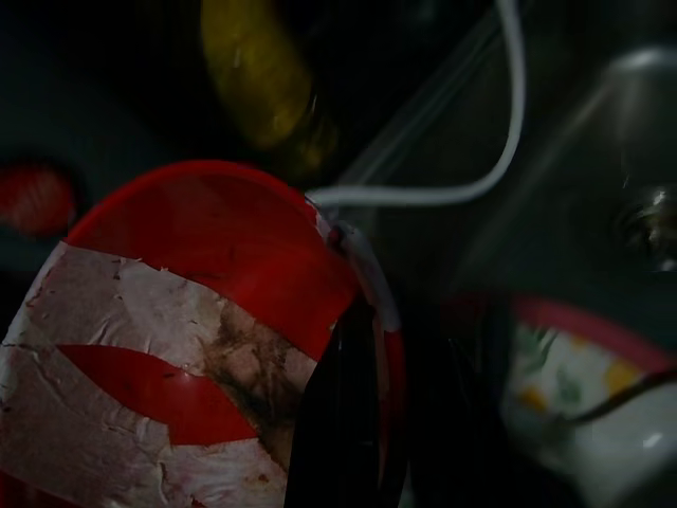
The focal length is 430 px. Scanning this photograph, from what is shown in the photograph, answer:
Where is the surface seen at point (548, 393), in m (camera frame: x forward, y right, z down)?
(0.210, 0.100, 0.070)

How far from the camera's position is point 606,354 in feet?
0.664

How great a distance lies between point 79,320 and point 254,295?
0.056 meters

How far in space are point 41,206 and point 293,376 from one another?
0.148 m

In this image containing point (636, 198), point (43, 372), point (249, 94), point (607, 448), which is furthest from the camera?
point (636, 198)

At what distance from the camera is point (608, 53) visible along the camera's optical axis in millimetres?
536

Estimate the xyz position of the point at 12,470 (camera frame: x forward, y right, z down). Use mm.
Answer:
(119, -92, 61)

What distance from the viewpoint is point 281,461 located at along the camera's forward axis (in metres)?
0.130

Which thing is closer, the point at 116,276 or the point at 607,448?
the point at 116,276

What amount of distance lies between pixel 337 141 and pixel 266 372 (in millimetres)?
289

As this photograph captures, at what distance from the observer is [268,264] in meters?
0.141

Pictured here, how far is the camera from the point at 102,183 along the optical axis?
0.697 ft

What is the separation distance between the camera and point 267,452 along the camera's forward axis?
0.136 m

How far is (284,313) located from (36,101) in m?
0.148

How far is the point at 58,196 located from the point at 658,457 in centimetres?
27.9

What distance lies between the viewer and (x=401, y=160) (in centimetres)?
39.7

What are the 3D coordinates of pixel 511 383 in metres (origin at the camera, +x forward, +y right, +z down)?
(0.218, 0.085, 0.068)

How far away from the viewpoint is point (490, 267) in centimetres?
48.8

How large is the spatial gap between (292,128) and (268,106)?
30 millimetres

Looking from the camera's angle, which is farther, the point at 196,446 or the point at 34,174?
the point at 34,174

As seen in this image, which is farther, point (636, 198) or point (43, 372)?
point (636, 198)

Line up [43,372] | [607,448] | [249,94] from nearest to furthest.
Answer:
[43,372] < [607,448] < [249,94]

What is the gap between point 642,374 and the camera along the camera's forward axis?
0.625ft
